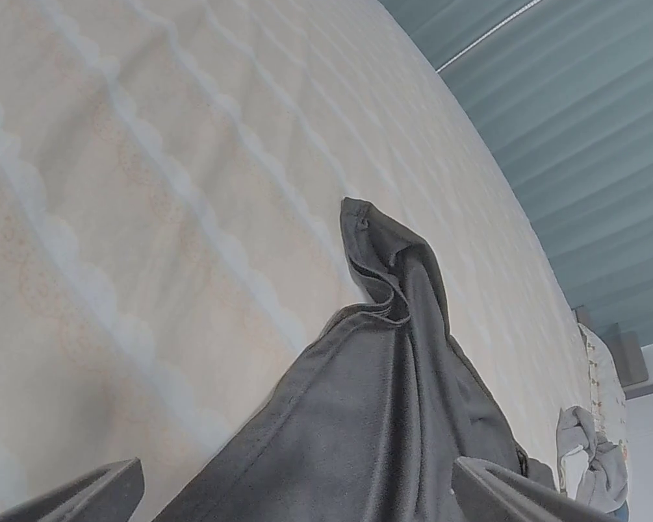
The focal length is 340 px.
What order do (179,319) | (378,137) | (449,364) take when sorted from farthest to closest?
(378,137) → (449,364) → (179,319)

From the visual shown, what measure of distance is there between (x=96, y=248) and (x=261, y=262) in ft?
0.300

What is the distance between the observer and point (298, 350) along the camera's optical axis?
0.187m

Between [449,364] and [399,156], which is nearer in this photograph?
[449,364]

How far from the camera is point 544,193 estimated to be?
1368 millimetres

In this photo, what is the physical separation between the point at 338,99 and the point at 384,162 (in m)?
0.088

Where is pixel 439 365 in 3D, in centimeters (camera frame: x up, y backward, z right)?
(-8.5, -26.6, 9.5)

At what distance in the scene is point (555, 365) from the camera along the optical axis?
656 millimetres

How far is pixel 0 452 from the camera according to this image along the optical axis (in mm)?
74

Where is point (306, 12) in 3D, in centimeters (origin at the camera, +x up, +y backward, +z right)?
(37.6, -45.0, -2.3)

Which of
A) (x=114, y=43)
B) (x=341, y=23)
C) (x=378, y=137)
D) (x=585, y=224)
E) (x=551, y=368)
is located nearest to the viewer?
(x=114, y=43)

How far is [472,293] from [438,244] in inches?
3.25

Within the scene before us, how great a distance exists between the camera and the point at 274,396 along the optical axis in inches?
6.24

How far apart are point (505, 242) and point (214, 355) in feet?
2.248

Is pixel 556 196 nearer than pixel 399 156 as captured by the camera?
No

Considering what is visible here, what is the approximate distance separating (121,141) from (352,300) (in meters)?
0.177

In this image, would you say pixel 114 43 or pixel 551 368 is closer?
pixel 114 43

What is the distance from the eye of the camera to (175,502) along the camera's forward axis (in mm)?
103

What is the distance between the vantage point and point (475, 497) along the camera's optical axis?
2.77 inches

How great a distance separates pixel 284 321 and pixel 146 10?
0.881 feet

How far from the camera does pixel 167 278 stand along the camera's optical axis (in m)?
0.152

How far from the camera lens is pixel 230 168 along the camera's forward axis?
209 mm

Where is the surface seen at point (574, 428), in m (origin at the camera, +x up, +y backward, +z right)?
(-0.306, -0.523, 0.489)
